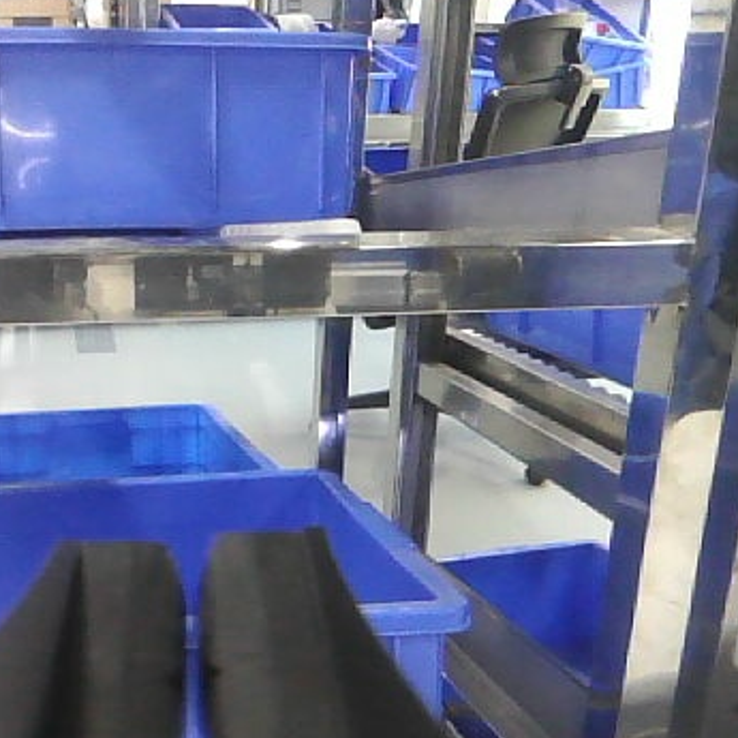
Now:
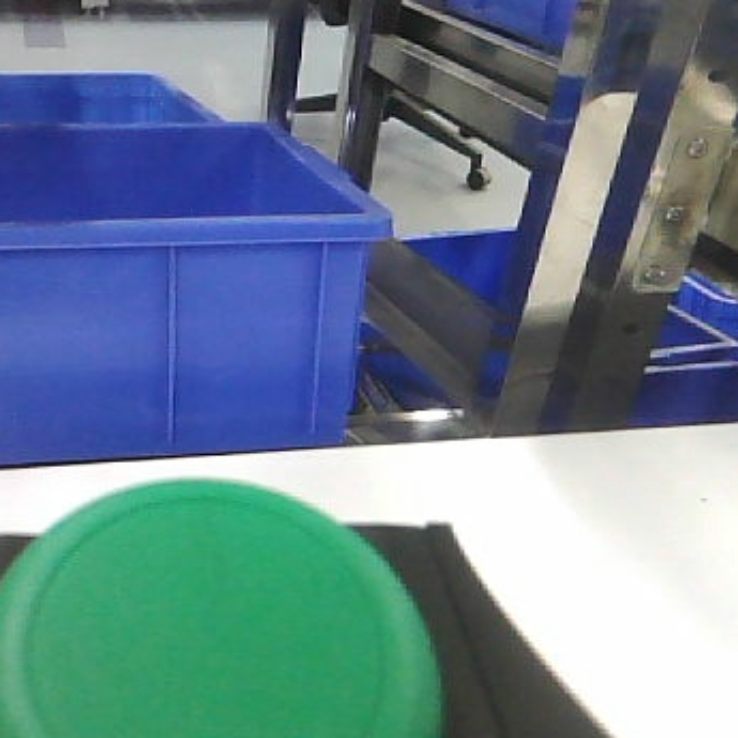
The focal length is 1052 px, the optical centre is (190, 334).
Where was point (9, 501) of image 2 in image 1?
out of view
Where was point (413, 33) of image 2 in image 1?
[459, 361]
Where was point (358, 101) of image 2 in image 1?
[409, 424]
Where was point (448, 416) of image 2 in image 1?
out of view
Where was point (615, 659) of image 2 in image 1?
out of view
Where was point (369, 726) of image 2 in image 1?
out of view
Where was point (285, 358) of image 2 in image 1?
out of view
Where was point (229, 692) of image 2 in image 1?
out of view
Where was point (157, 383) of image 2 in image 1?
out of view
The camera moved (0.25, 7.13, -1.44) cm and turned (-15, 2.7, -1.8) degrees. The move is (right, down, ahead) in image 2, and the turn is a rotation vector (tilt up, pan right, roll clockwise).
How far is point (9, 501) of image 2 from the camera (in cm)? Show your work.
In image 1: out of view, so can't triangulate
Estimated depth ≈ 60.4 cm
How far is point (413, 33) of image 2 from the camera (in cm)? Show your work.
In image 1: (459, 361)
Lens distortion: small
Without the rotation = (459, 361) rotated by (15, -2.7, 1.8) degrees = (416, 90)
Disparity in y = 90 - 33 = 57 px
Pixels from centre = 90 - 334 = -244 px
Depth = (focal length * move down - pixels from centre * move ahead) / disparity = (1052 * 7.13 - (-244) * (-1.44)) / 57 = (7500.76 - 351.36) / 57 = 7149.4 / 57 = 125.4 cm
